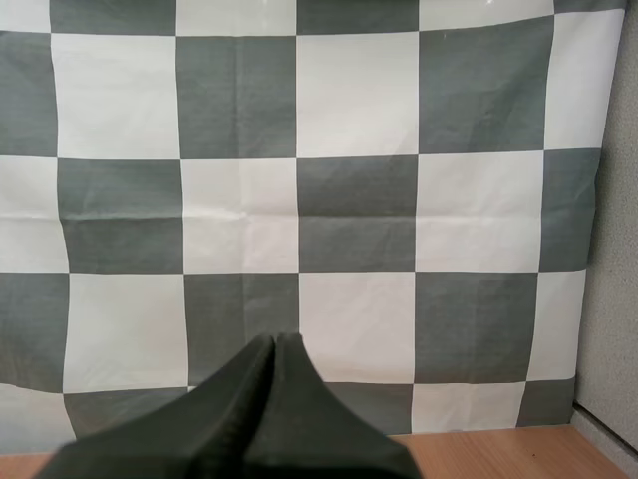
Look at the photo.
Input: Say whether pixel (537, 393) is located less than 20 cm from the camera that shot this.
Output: no
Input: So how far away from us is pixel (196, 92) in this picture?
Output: As far as I can tell, pixel (196, 92) is 49.9 cm from the camera.
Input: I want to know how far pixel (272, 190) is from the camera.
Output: As far as I can tell, pixel (272, 190) is 51.4 cm from the camera.
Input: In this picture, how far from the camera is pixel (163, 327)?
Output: Pixel (163, 327) sits 52.6 cm from the camera.
